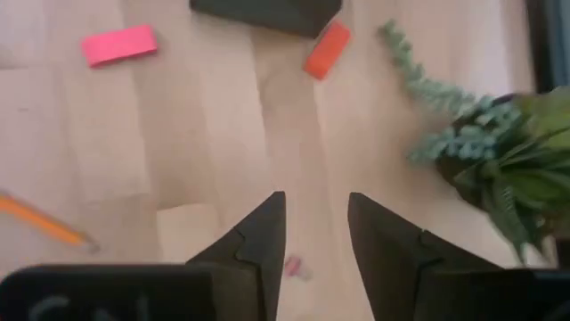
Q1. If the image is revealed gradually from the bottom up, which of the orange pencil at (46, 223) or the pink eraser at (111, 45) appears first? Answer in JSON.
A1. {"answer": "the orange pencil"}

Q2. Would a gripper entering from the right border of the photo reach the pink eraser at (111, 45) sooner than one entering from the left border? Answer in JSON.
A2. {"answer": "no"}

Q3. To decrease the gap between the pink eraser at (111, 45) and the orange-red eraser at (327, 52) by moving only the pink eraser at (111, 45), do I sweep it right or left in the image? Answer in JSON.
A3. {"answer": "right"}

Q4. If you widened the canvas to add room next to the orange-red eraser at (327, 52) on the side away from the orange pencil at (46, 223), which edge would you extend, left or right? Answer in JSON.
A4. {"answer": "right"}

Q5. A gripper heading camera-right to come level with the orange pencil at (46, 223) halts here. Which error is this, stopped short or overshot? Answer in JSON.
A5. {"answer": "overshot"}

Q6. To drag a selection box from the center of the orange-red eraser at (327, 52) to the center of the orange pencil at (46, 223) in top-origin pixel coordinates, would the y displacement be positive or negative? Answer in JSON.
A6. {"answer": "positive"}

